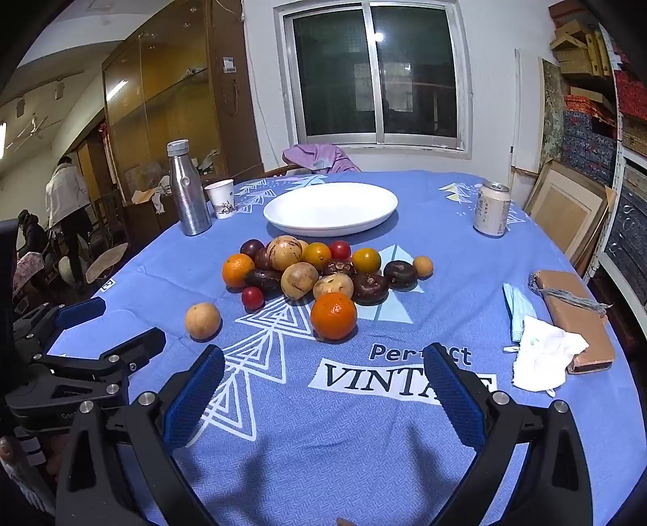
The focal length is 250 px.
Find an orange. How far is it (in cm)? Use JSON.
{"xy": [333, 314], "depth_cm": 22.9}
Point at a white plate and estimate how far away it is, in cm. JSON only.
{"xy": [328, 208], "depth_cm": 51.1}
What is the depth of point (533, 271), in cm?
28.0
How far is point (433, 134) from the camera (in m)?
1.333
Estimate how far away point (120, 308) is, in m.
0.307
